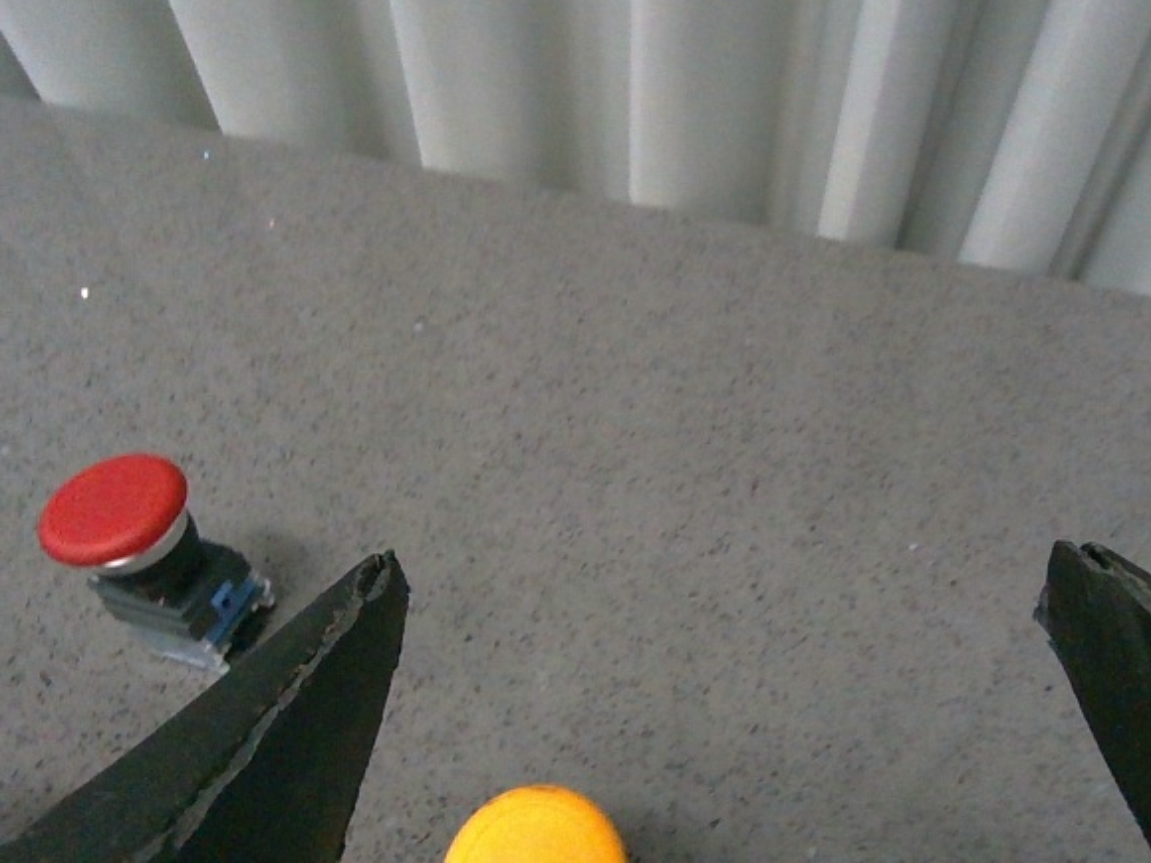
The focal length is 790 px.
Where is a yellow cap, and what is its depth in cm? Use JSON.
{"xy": [534, 826], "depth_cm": 16.6}
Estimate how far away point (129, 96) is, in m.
0.53
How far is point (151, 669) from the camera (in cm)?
26.9
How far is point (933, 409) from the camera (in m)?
0.36
